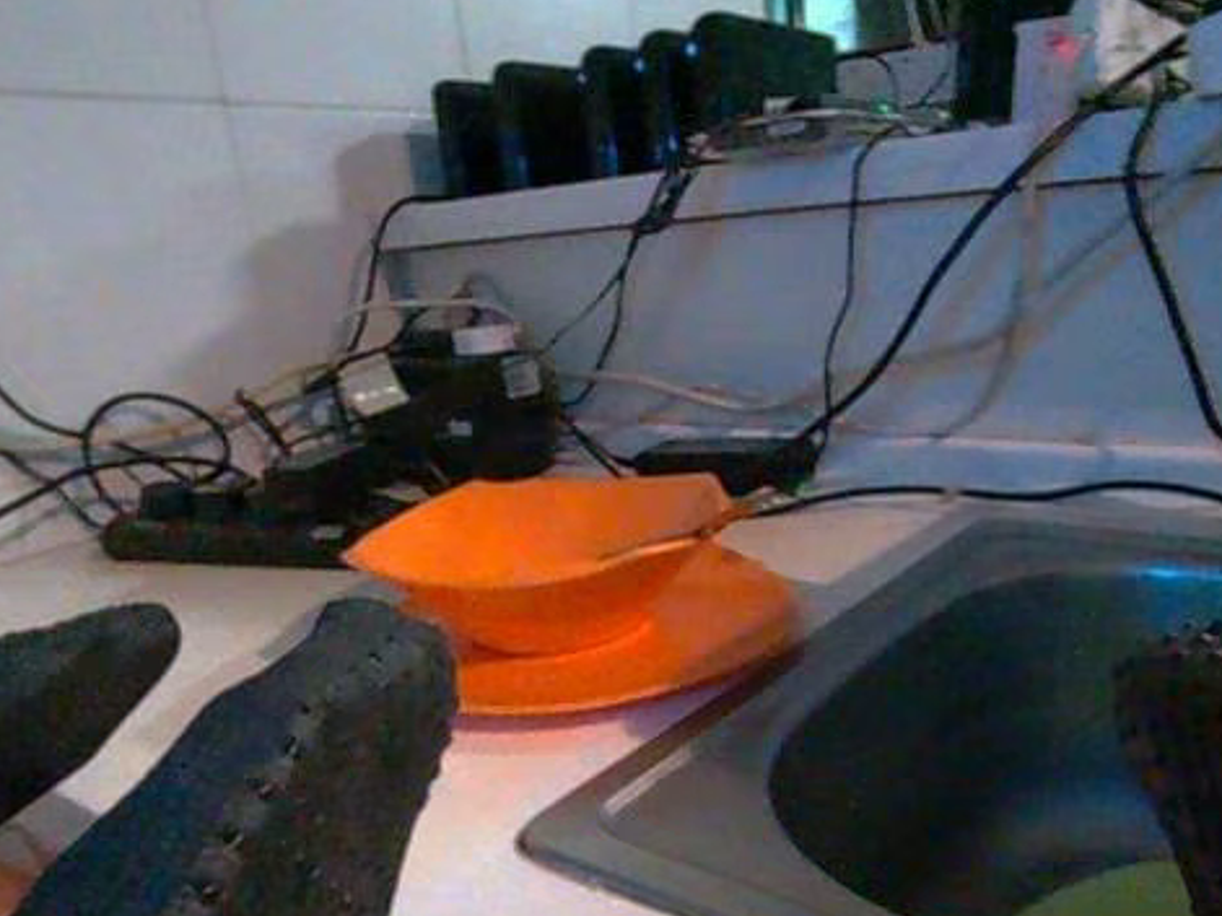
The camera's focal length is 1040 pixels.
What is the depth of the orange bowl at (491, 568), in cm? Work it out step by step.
Actual size: about 14.9 cm
Opposite edges: (370, 573), (686, 561)
Size in pixels = sqrt((686 - 370)^2 + (573 - 561)^2) = 316 px
Depth = focal length * actual size / size in pixels = 1040 * 14.9 / 316 = 49.0 cm
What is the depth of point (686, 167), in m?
0.684
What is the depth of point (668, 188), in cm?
68.2
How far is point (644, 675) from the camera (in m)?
0.477
